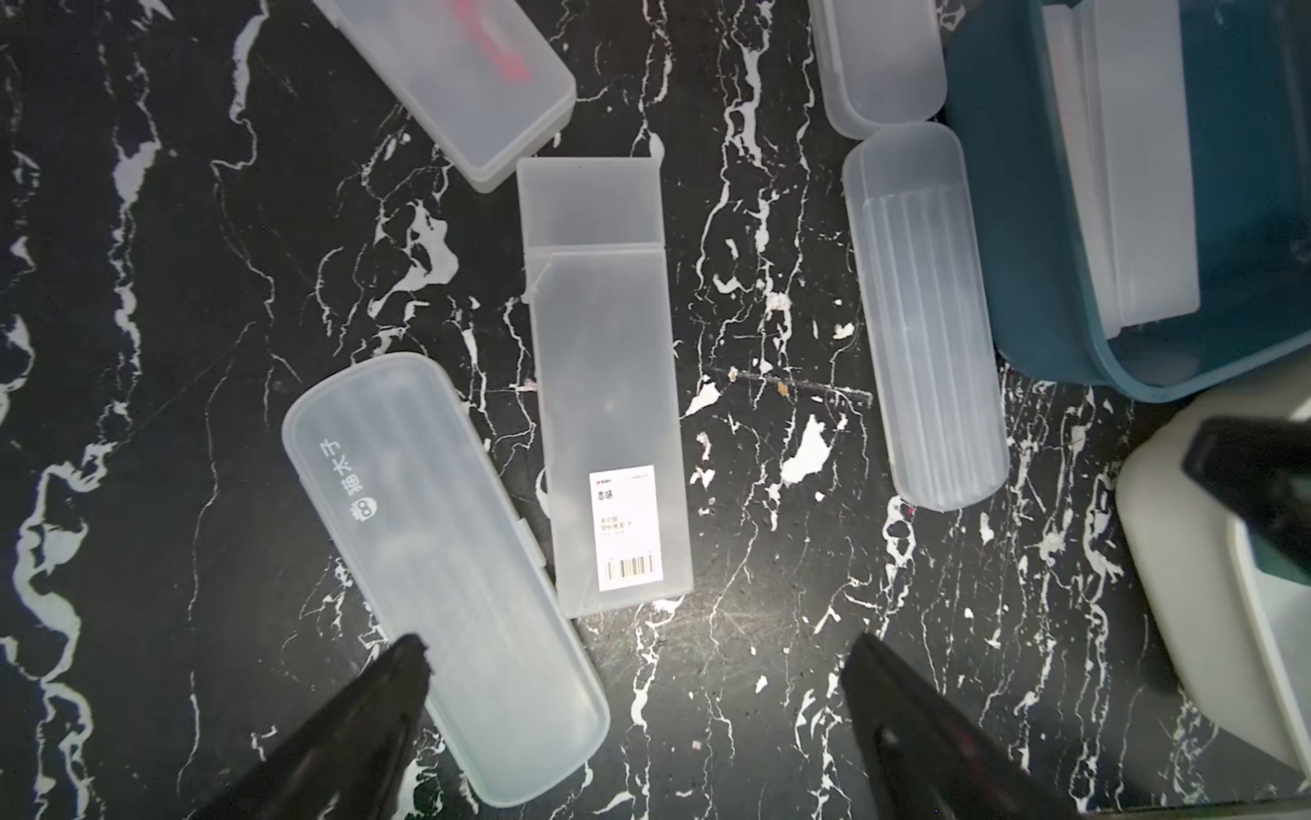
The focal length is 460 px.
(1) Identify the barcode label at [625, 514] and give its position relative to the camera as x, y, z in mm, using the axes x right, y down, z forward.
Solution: -7, 53, 229
